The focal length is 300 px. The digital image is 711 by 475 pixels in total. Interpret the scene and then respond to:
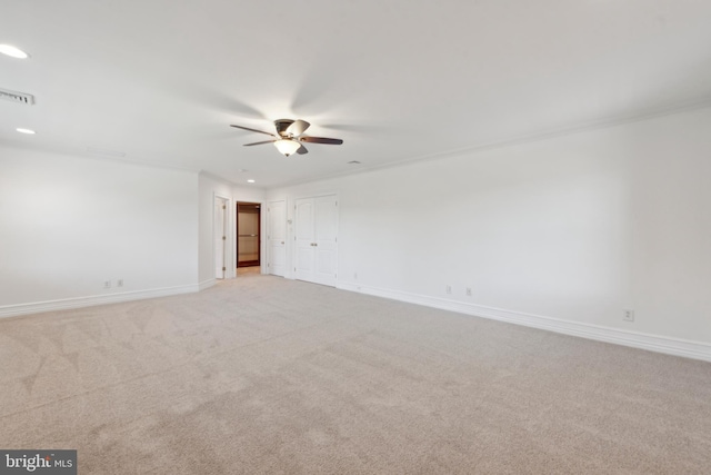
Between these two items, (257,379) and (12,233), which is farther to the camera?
(12,233)

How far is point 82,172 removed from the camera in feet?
15.7

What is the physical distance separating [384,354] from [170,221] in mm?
4782

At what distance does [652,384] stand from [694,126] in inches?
98.9

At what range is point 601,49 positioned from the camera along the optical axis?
2.08 metres

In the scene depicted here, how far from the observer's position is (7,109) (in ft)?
10.0

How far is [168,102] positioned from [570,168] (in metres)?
4.45

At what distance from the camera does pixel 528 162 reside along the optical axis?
3.98 metres

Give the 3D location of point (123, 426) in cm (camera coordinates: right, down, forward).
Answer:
(-145, 118, 190)

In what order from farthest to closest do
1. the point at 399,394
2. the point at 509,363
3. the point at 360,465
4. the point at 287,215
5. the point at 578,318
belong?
the point at 287,215
the point at 578,318
the point at 509,363
the point at 399,394
the point at 360,465

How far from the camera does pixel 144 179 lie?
17.6 feet

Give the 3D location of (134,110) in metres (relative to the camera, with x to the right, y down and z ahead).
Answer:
(-2.23, -1.28, 3.06)

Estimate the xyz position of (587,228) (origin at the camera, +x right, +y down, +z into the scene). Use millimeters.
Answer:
(2704, -104, 3545)

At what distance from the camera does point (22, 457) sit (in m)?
1.64

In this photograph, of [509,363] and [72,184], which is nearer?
[509,363]

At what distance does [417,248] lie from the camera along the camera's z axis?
5.18m

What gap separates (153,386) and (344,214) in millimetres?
4537

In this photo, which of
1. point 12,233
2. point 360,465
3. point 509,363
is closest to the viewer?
point 360,465

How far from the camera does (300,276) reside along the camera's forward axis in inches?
295

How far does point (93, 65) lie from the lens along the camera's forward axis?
2.26 meters

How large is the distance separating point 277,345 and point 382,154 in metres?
3.17

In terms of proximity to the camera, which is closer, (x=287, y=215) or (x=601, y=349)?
(x=601, y=349)

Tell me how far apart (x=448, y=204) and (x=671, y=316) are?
2.78 meters
